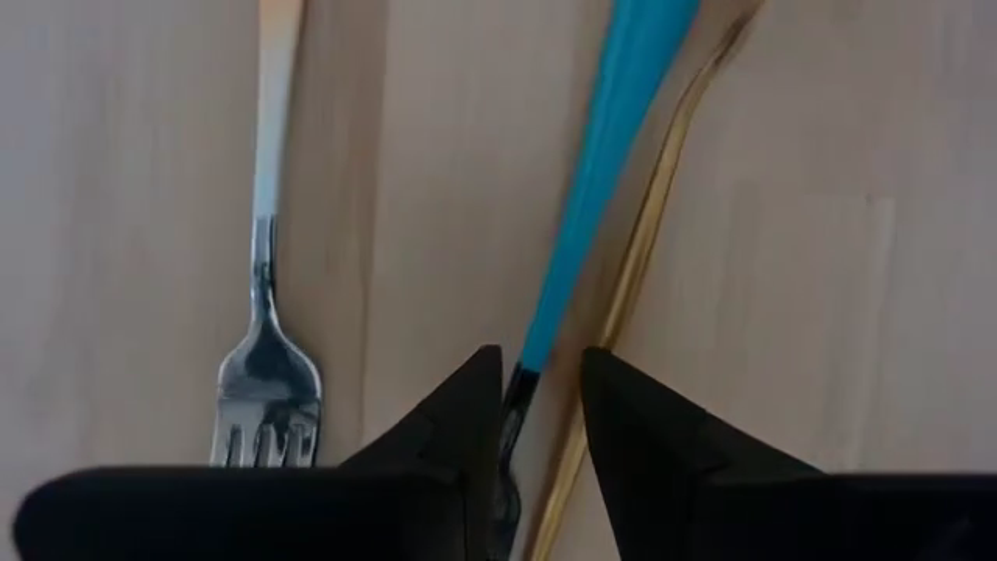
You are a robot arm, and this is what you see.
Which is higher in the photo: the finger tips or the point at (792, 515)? the finger tips
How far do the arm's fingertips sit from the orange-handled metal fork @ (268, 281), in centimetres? 7 centimetres
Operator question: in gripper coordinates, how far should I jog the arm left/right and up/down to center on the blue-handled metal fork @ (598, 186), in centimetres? right: 1 centimetre; up: 4 centimetres
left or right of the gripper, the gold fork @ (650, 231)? right
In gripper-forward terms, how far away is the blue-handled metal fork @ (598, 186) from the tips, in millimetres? 35 millimetres
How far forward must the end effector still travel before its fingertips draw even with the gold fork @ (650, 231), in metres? 0.04 metres
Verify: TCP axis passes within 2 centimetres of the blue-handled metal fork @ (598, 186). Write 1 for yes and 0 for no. 0
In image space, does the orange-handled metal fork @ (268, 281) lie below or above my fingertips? above
